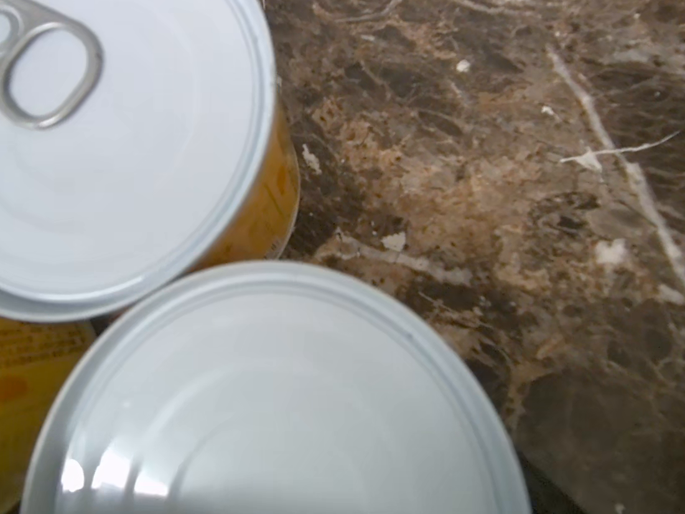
- the can near (274, 448) distance from lens: 63 mm.
- fingers-to-can near (274, 448) vertical offset, tool frame: 31 mm up.
